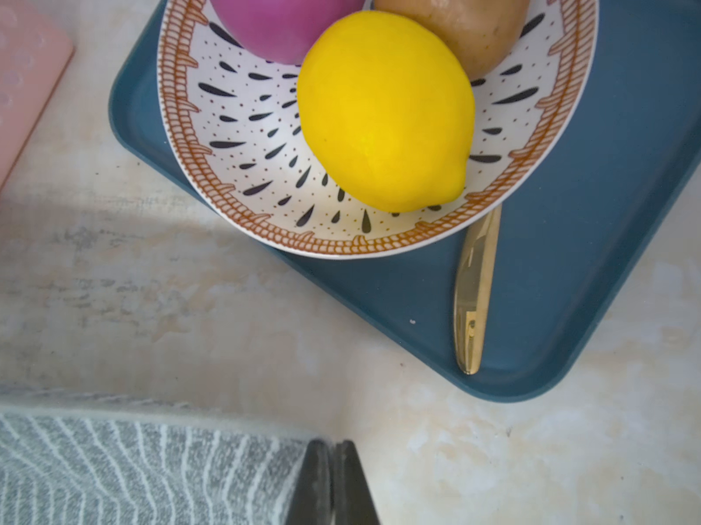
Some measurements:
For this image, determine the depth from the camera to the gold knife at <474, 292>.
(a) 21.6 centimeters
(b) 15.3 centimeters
(b) 15.3 centimeters
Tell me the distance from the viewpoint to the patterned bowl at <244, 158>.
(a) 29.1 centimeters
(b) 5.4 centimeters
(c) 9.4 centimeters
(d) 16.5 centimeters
(d) 16.5 centimeters
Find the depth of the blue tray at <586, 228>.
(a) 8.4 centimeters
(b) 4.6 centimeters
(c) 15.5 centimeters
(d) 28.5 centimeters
(c) 15.5 centimeters
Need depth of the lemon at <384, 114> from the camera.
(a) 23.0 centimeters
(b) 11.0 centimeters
(b) 11.0 centimeters
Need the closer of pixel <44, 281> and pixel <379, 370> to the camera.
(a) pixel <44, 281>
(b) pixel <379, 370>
(b) pixel <379, 370>
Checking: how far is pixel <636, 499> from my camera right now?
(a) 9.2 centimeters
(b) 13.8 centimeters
(b) 13.8 centimeters
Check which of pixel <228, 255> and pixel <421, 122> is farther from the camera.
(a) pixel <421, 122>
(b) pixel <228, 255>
(b) pixel <228, 255>
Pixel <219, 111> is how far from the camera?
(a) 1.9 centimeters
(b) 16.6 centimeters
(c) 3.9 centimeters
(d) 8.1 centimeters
(b) 16.6 centimeters
